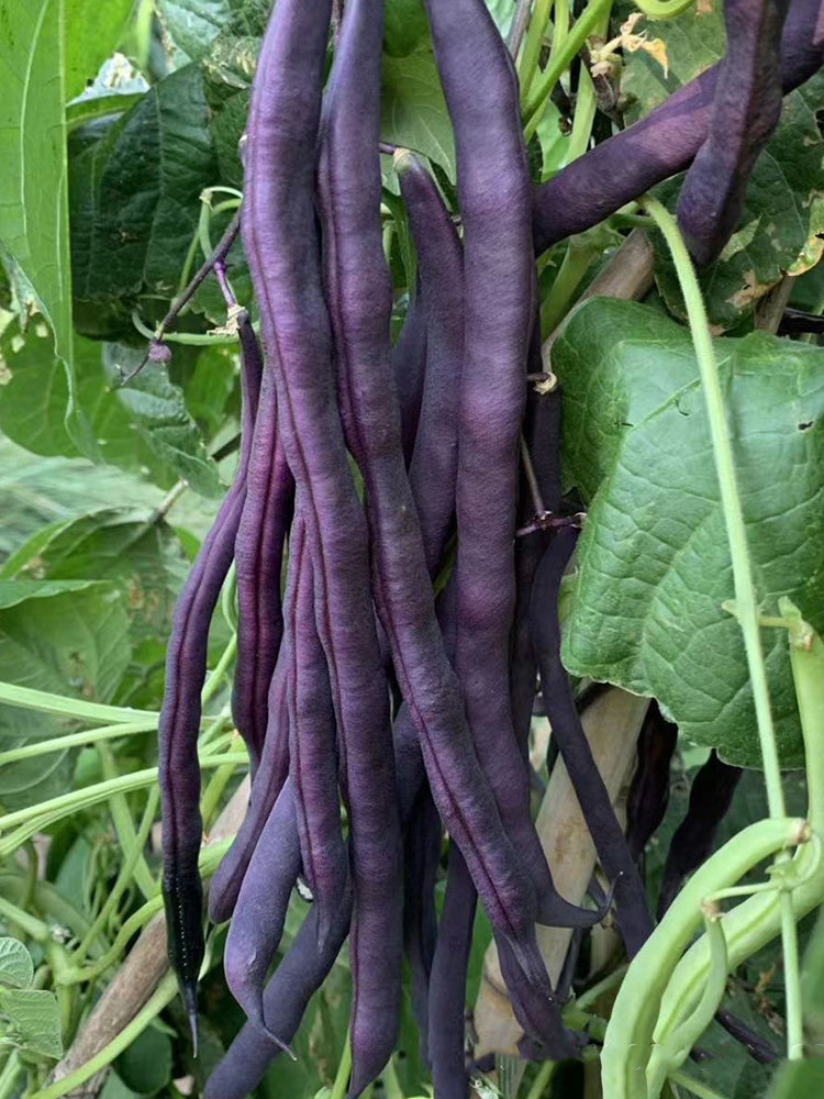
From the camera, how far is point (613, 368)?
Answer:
Roughly 33 cm
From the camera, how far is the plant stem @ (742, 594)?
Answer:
Roughly 30 cm
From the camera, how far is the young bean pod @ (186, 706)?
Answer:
Roughly 37 cm
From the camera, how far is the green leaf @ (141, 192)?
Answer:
Roughly 46 cm
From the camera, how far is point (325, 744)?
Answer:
Roughly 33 cm
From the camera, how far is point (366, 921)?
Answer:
Roughly 35 cm
